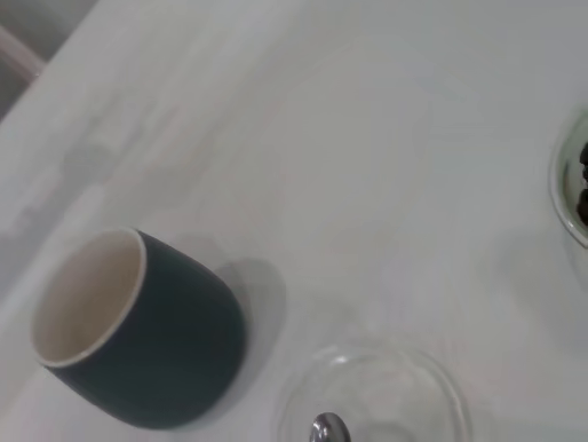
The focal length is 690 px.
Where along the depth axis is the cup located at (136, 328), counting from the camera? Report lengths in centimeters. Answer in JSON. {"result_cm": 31.5}
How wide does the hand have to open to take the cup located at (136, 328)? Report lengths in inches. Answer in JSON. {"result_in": 4.3}
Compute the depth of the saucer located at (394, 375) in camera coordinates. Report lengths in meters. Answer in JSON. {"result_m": 0.306}
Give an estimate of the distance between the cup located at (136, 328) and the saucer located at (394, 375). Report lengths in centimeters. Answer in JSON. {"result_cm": 11.6}
